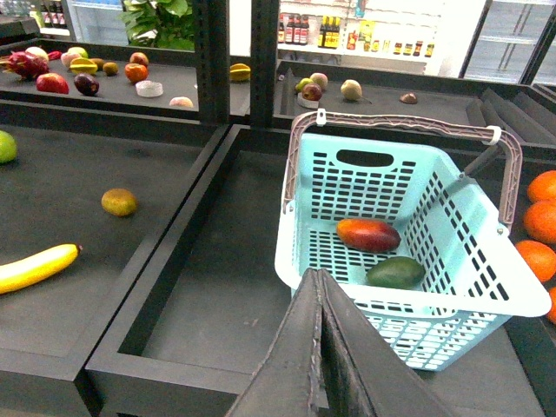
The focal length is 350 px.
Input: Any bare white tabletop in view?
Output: no
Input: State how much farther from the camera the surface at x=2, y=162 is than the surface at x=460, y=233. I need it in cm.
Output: 33 centimeters
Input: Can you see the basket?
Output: yes
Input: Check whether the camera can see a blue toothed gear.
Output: no
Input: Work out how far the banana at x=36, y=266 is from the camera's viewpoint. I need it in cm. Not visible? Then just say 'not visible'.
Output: 55 centimeters
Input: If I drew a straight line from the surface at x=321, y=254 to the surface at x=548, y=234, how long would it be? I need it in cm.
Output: 48 centimeters
